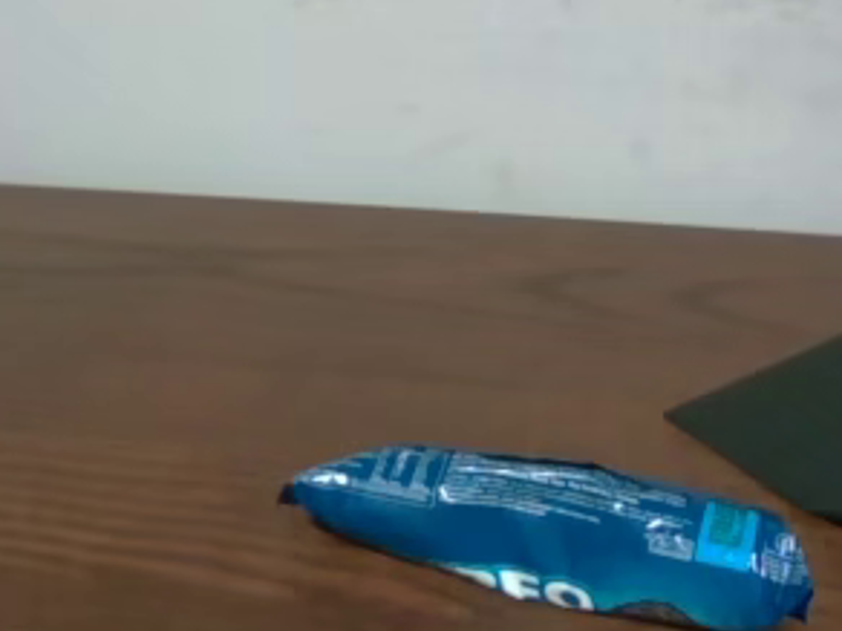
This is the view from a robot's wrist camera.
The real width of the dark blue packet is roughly 1.9 inches.
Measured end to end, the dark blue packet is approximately 6.9 inches.
